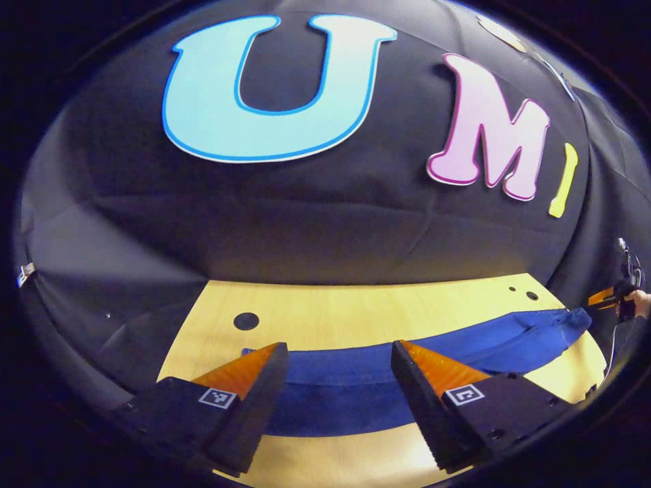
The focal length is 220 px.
Q: If I'm looking through this camera, how far away is pixel [289, 171] in centimetres? No need to be exact. Answer in a sentence.
A: Pixel [289, 171] is at a depth of 27 centimetres.
Q: If I'm looking through this camera, how far away is pixel [206, 191] in centimetres? No need to be exact. Answer in a sentence.
A: Pixel [206, 191] is at a depth of 29 centimetres.
Q: If I'm looking through this camera, how far away is pixel [367, 107] in centimetres? No need to be exact. Answer in a sentence.
A: Pixel [367, 107] is at a depth of 22 centimetres.
Q: If I'm looking through this camera, how far away is pixel [430, 370] in centimetres? No need to be exact. Answer in a sentence.
A: Pixel [430, 370] is at a depth of 9 centimetres.
Q: If I'm looking through this camera, how far away is pixel [423, 145] in centimetres? No need to be exact. Answer in a sentence.
A: Pixel [423, 145] is at a depth of 26 centimetres.
